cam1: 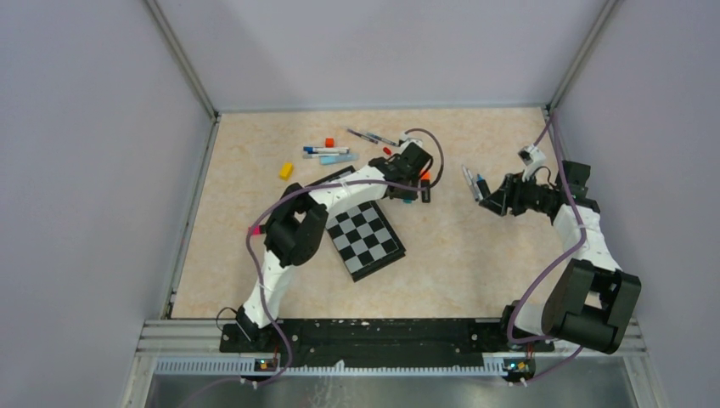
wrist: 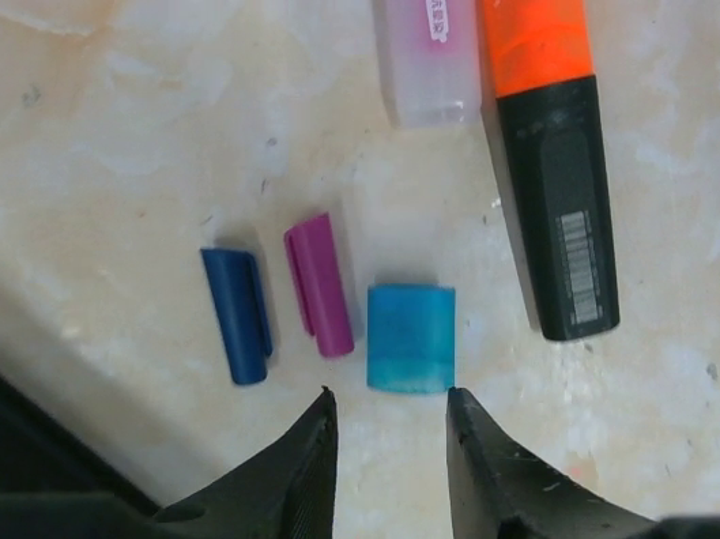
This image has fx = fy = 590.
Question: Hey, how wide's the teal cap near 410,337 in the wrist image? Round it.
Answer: 1 in

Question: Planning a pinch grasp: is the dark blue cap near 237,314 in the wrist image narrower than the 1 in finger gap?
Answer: Yep

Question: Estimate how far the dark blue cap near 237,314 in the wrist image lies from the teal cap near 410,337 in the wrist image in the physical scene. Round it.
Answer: 2 in

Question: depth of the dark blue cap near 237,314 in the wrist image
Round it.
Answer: 7 in

